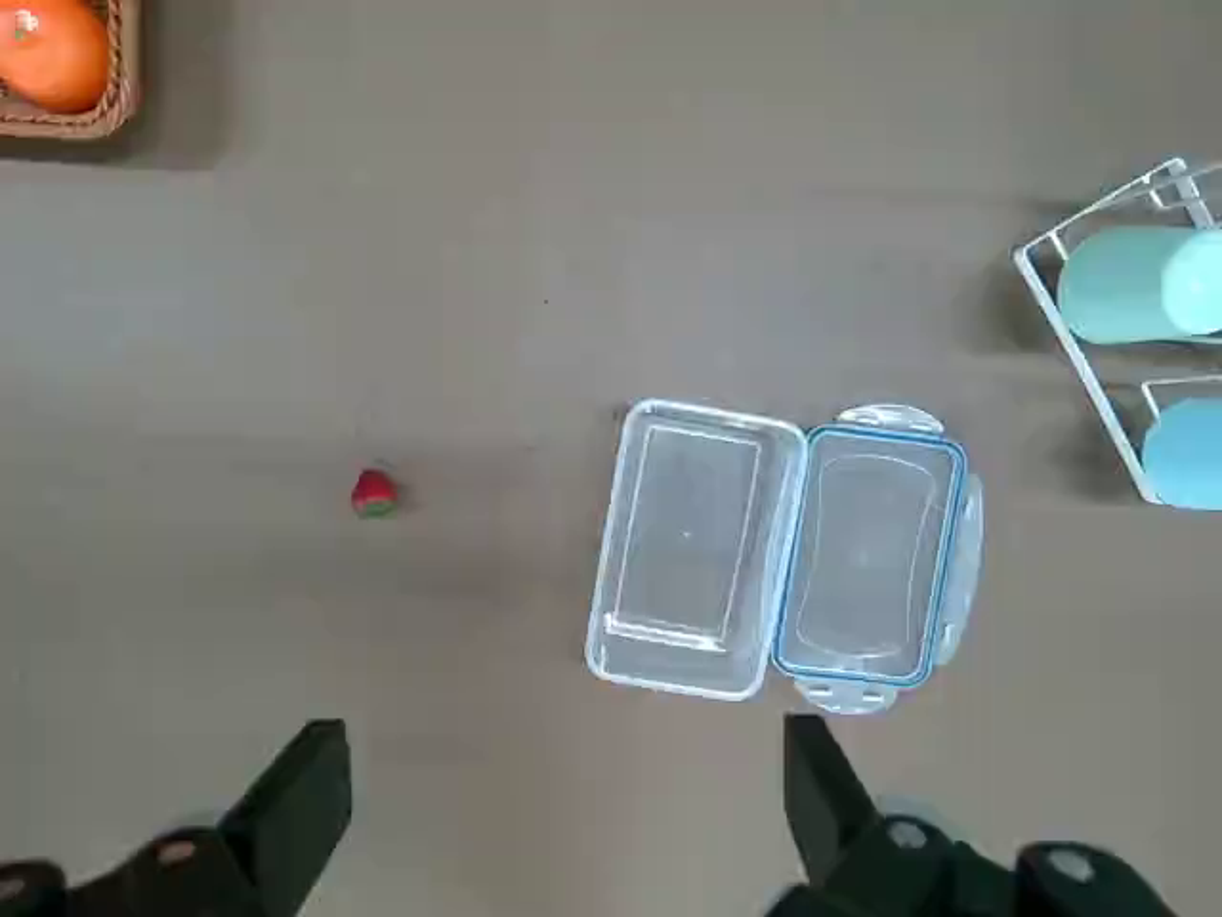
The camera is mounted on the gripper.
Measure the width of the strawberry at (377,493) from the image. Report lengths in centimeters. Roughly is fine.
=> About 4 centimeters.
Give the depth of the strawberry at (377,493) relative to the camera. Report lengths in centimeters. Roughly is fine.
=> About 56 centimeters.
